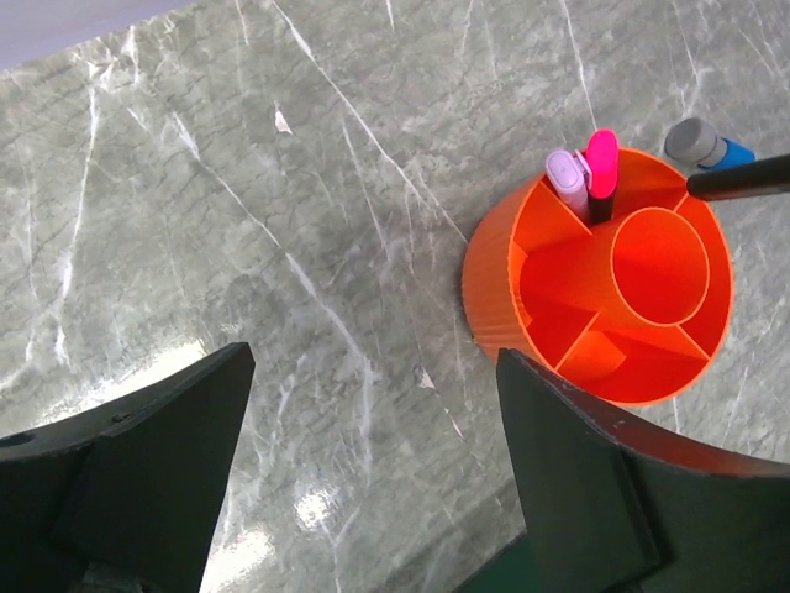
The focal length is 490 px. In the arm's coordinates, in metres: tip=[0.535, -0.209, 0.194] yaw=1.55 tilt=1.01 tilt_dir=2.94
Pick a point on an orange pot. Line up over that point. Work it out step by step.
Orange pot: pixel (619, 303)
Spot straight below the gripper: (311, 351)
Error right in the image ~ 0.139 m
Error up in the image ~ 0.027 m
Image right, in the arm's axes = (cos(yaw), sin(yaw)) = (cos(1.55), sin(1.55)) = (0.021, 1.000)
Image up, in the arm's axes = (-sin(yaw), cos(yaw)) = (-1.000, 0.021)
Move = error right * image right + error up * image up = 0.139 * (0.021, 1.000) + 0.027 * (-1.000, 0.021) = (-0.024, 0.140) m
New position = tip + move = (0.535, -0.209) + (-0.024, 0.140) = (0.511, -0.069) m
Length of the move = sqrt((-0.024)**2 + 0.140**2) = 0.142 m
Already lined up (within 0.02 m)? 0.142 >= 0.02, so no
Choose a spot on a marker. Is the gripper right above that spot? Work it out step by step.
Marker: pixel (601, 153)
Spot straight below the gripper: (311, 351)
Error right in the image ~ 0.129 m
Error up in the image ~ 0.102 m
Image right, in the arm's axes = (cos(yaw), sin(yaw)) = (cos(1.55), sin(1.55)) = (0.021, 1.000)
Image up, in the arm's axes = (-sin(yaw), cos(yaw)) = (-1.000, 0.021)
Move = error right * image right + error up * image up = 0.129 * (0.021, 1.000) + 0.102 * (-1.000, 0.021) = (-0.099, 0.131) m
New position = tip + move = (0.535, -0.209) + (-0.099, 0.131) = (0.436, -0.078) m
Length of the move = sqrt((-0.099)**2 + 0.131**2) = 0.164 m
Lined up (within 0.02 m)? 0.164 >= 0.02, so no
